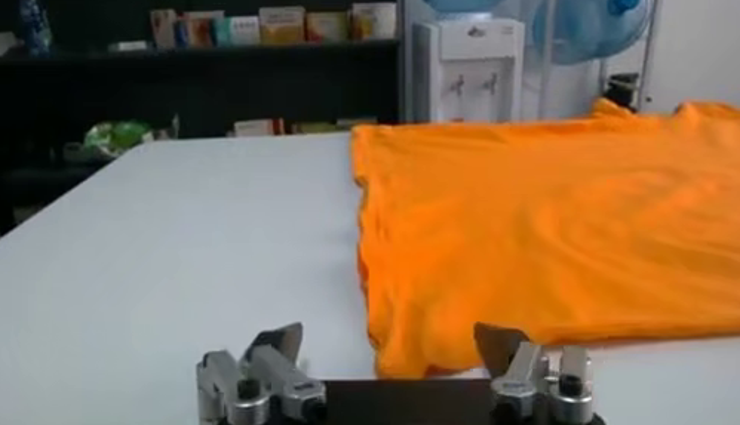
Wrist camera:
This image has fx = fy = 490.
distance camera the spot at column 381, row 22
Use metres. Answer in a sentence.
Measured from the camera, the spot at column 381, row 22 is 1.55 meters away.

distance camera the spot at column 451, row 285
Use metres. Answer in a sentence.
Measured from the camera, the spot at column 451, row 285 is 0.28 meters away.

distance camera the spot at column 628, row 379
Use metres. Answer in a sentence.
Measured from the camera, the spot at column 628, row 379 is 0.21 meters away.

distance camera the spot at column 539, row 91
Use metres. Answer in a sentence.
Measured from the camera, the spot at column 539, row 91 is 1.91 meters away.

